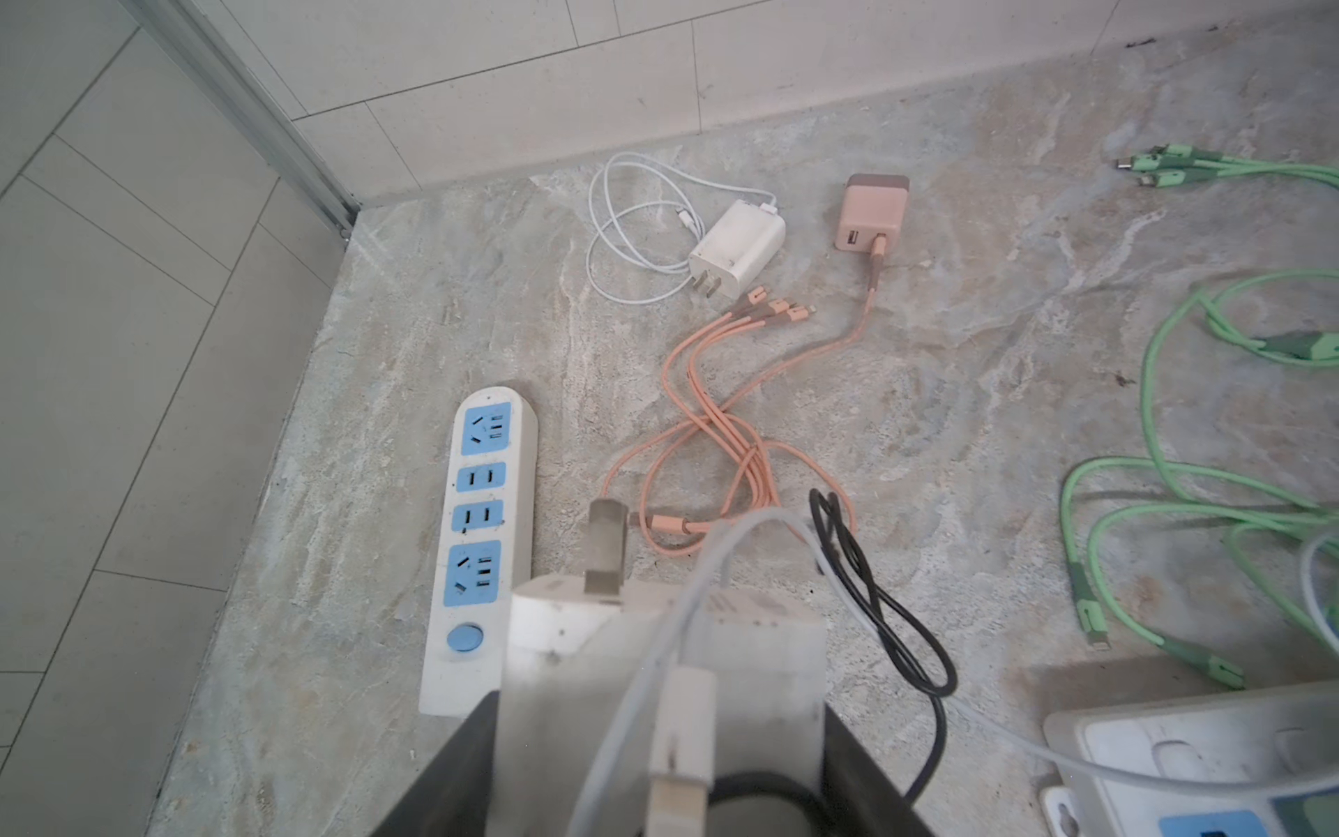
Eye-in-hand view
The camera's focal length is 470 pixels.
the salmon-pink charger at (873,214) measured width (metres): 0.041
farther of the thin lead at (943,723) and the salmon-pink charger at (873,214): salmon-pink charger
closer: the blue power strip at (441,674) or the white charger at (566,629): white charger
